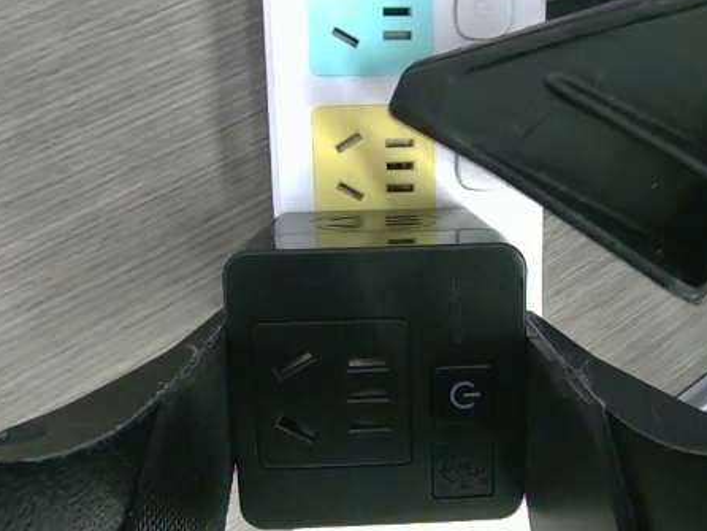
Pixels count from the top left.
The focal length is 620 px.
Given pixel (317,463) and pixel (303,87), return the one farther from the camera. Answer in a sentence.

My answer is pixel (303,87).

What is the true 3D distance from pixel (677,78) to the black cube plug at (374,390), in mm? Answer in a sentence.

The distance is about 86 millimetres.

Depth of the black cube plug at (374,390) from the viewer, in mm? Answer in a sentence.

The black cube plug at (374,390) sits about 123 millimetres away.

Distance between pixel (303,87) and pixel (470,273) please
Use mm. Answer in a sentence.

It comes to 79 millimetres.

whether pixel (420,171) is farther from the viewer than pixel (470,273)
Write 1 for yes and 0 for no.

1

